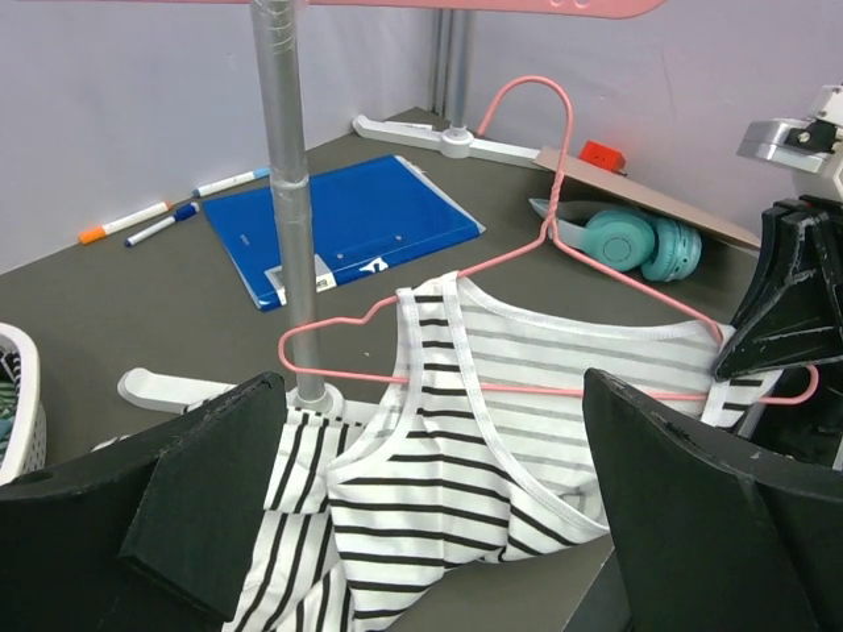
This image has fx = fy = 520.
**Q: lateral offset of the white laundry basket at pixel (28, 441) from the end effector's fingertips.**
left by 29.5 centimeters

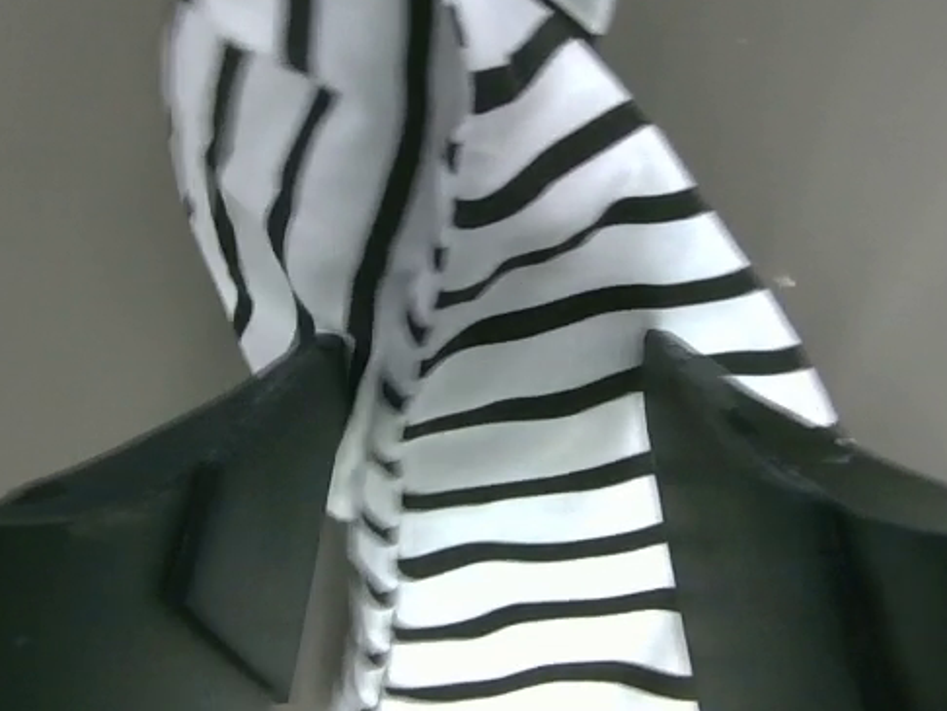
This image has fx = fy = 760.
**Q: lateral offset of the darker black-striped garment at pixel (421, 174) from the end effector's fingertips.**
left by 1.3 centimeters

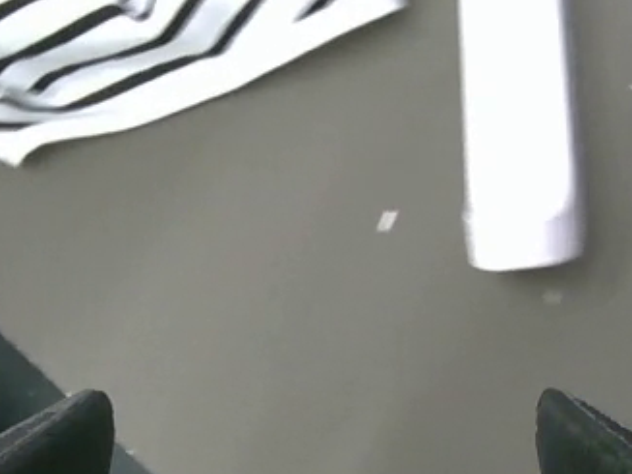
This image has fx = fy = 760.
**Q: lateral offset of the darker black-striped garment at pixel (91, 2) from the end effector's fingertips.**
left by 9.4 centimeters

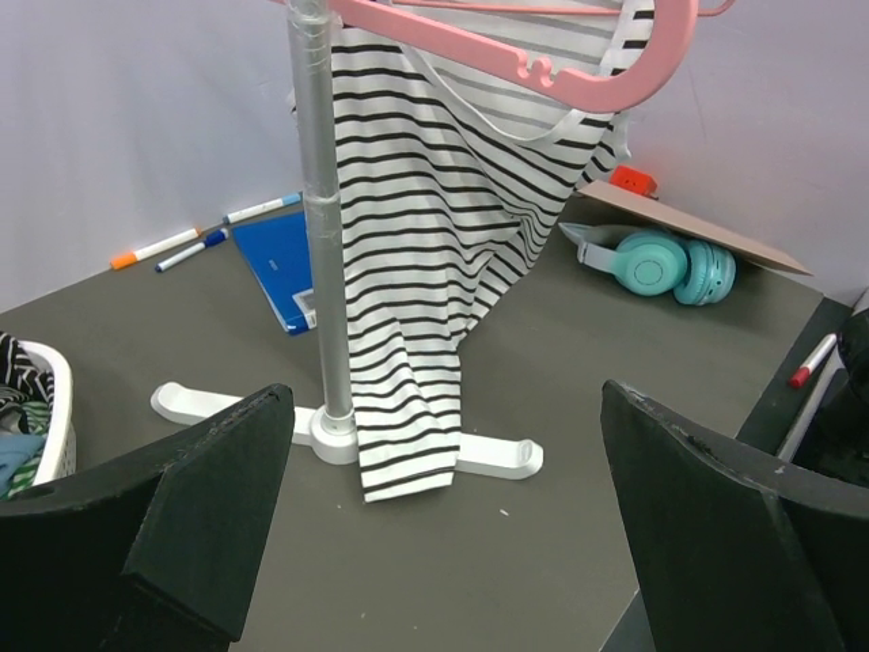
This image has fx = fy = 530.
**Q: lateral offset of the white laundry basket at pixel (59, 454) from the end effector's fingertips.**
left by 28.4 centimeters

